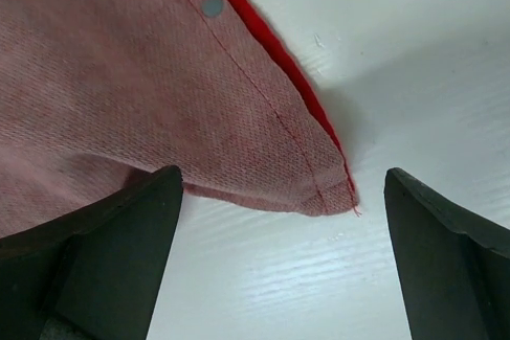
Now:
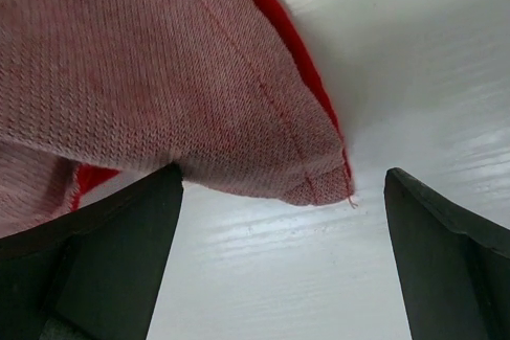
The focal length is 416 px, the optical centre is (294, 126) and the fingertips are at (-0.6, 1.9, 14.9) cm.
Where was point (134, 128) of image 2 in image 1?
[184, 150]
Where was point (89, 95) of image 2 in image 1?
[153, 127]
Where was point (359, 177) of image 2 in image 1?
[361, 189]
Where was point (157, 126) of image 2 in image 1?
[199, 149]
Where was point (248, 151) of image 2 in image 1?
[269, 165]
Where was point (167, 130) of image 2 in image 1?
[205, 152]
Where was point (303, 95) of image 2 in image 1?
[309, 122]
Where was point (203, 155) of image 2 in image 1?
[235, 170]
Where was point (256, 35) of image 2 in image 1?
[272, 79]
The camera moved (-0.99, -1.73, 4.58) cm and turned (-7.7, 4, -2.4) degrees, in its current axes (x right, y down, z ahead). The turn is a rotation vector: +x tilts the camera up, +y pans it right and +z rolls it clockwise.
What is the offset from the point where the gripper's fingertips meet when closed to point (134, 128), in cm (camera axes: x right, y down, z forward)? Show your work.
Match in image 1: (184, 150)
Lens distortion: small
Corrected for the turn = (184, 150) rotated by (7.7, -4, 2.4) degrees = (152, 89)
Disparity in y = 89 − 128 = -39 px
Pixels from centre = 89 − 126 = -37 px
Depth = (focal length × move down − pixels from centre × move ahead) ÷ disparity = (416 × (-1.73) − (-37) × 4.58) ÷ (-39) = (-719.68 − (-169.46)) ÷ (-39) = -550.22 ÷ (-39) = 14.1 cm
Right of the camera = (x − centre x) × depth ÷ focal length = (134 − 294) × 14.1 ÷ 416 = -5.4 cm
Down from the camera = (y − centre y) × depth ÷ focal length = (128 − 126) × 14.1 ÷ 416 = 0.1 cm
Offset = (right, down, depth) − fingertips = (-5.4, 0.1, 14.1) − (-0.6, 1.9, 14.9) = (-4.8, -1.8, -0.8) cm
Is that point where the fingertips would close? no
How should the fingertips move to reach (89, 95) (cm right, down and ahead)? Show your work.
Match in image 1: (153, 127)
Lens distortion: small
Corrected for the turn = (153, 127) rotated by (7.7, -4, 2.4) degrees = (119, 63)
Disparity in y = 63 − 95 = -32 px
Pixels from centre = 63 − 126 = -63 px
Depth = (focal length × move down − pixels from centre × move ahead) ÷ disparity = (416 × (-1.73) − (-63) × 4.58) ÷ (-32) = (-719.68 − (-288.54)) ÷ (-32) = -431.14 ÷ (-32) = 13.5 cm
Right of the camera = (x − centre x) × depth ÷ focal length = (89 − 294) × 13.5 ÷ 416 = -6.7 cm
Down from the camera = (y − centre y) × depth ÷ focal length = (95 − 126) × 13.5 ÷ 416 = -1.0 cm
Offset = (right, down, depth) − fingertips = (-6.7, -1.0, 13.5) − (-0.6, 1.9, 14.9) = (-6.1, -2.9, -1.4) cm
Is that point where the fingertips would close? no
